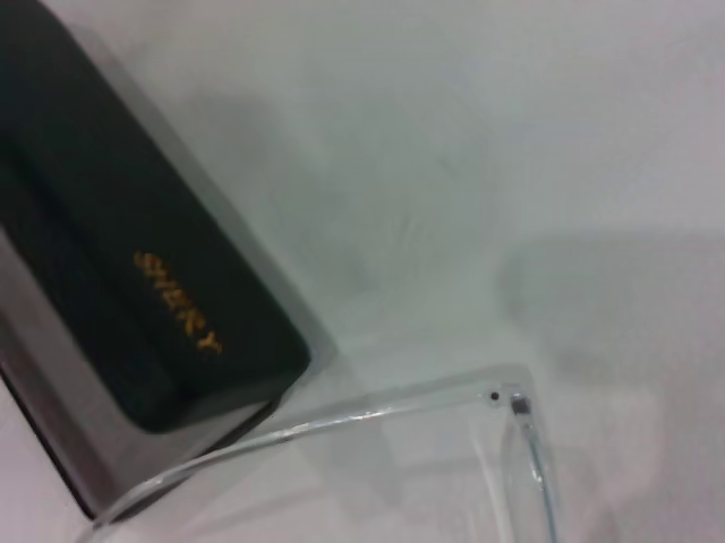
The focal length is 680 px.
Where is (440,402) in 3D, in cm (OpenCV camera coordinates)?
(2.3, 4.3, 22.7)

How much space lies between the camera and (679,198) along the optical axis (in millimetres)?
246

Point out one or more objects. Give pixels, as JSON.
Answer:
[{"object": "case", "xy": [137, 294]}, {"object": "glasses", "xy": [500, 396]}]

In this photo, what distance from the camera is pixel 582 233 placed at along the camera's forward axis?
242mm

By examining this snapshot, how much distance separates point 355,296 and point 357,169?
48mm

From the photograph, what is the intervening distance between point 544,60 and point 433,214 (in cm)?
7.6

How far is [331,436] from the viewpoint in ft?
0.734

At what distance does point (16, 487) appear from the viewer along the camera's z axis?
0.715ft

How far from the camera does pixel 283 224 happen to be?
0.243 m

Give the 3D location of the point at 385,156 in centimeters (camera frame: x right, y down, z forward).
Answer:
(0.6, -4.3, 25.1)

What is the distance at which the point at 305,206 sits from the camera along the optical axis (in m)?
0.245

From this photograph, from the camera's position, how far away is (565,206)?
0.805 ft

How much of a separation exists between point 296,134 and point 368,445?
0.115 meters

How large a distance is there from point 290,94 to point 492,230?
0.297 feet

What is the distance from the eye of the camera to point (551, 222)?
24.4 cm

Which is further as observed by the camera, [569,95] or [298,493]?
[569,95]
